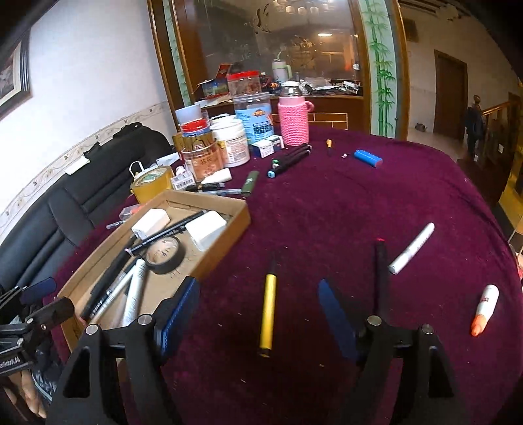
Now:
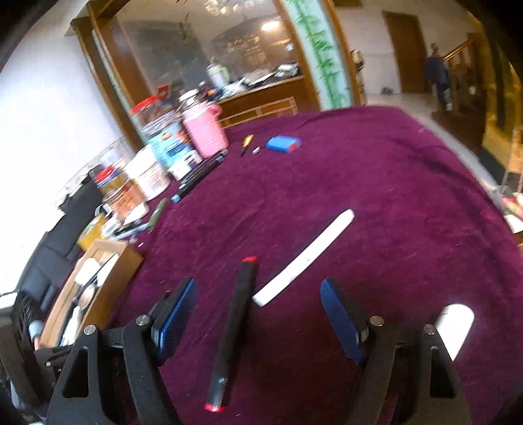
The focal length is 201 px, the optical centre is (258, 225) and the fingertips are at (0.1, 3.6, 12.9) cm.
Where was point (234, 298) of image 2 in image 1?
[383, 264]
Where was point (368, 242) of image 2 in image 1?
[444, 246]
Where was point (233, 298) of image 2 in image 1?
[382, 264]
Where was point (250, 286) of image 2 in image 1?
[385, 259]
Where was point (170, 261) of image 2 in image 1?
[289, 230]
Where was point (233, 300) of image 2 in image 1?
[383, 265]
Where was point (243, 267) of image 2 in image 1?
[379, 245]
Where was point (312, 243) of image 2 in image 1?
[415, 238]
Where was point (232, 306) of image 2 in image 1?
[383, 269]
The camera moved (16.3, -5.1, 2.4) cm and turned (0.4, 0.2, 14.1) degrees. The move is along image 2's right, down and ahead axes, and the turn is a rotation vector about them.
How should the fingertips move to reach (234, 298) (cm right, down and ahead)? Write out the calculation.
Match in image 1: (383, 264)
Lens distortion: too large to triangulate
Depth: about 16.7 cm
Right of the camera: about -2.1 cm
Down from the camera: about 6.4 cm
From the fingertips = (right, down, depth) - fingertips = (-2.1, 6.4, 16.7) - (0.1, 3.6, 12.9) = (-2.2, 2.8, 3.8) cm
Is that point where the fingertips would close? no
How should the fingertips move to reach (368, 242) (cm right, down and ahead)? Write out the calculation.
Match in image 1: (444, 246)
Lens distortion: too large to triangulate
Depth: about 17.1 cm
Right of the camera: about 10.5 cm
Down from the camera: about 1.6 cm
From the fingertips = (right, down, depth) - fingertips = (10.5, 1.6, 17.1) - (0.1, 3.6, 12.9) = (10.4, -2.0, 4.2) cm
Is that point where the fingertips would close? no
